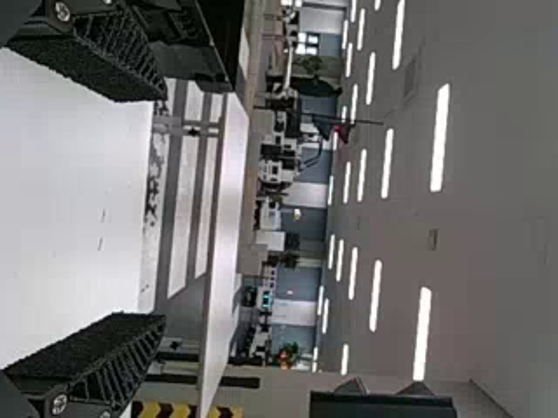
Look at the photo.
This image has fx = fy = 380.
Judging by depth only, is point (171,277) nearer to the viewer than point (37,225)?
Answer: No
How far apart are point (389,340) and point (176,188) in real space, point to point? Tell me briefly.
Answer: Roughly 4.12 m in a straight line.
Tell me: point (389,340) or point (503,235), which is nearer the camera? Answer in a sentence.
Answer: Point (503,235) is closer to the camera.
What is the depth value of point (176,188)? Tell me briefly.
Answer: 3.34 m from the camera.
